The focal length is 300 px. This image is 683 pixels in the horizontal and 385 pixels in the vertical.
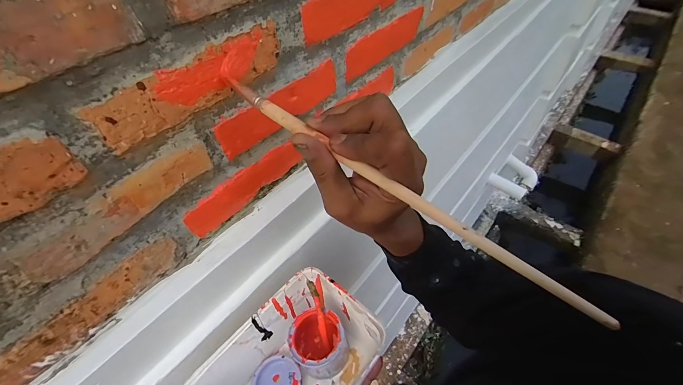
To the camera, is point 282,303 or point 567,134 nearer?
point 282,303

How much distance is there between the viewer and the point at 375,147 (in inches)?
7.09

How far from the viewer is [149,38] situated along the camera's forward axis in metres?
0.204

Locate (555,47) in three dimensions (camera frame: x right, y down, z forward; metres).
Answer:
(0.840, -0.567, 1.175)

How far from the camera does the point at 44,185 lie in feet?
0.624

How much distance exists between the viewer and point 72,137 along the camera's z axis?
19.4 centimetres

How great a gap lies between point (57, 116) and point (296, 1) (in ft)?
0.678

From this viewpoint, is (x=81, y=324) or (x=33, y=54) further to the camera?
(x=81, y=324)

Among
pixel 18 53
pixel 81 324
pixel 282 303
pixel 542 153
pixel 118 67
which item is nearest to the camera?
pixel 18 53

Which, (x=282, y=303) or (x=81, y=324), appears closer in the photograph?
(x=81, y=324)

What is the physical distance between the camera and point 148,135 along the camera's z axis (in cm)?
22.8

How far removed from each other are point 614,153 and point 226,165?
2561mm

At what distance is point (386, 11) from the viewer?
0.371 m

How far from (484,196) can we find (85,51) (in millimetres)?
1953

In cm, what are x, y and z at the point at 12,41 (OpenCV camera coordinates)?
(-16.8, -7.7, 15.3)

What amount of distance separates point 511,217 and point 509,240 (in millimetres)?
177

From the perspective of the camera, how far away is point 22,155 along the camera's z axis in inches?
6.89

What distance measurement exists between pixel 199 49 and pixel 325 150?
128mm

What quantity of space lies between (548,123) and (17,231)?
247.4 cm

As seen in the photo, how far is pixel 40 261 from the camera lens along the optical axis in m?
0.207

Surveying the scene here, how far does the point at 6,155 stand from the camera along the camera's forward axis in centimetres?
17.1

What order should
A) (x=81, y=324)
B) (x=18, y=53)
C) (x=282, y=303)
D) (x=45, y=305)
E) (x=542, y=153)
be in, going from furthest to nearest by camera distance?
(x=542, y=153)
(x=282, y=303)
(x=81, y=324)
(x=45, y=305)
(x=18, y=53)

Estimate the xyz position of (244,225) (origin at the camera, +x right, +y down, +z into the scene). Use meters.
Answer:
(-0.109, 0.037, 0.337)
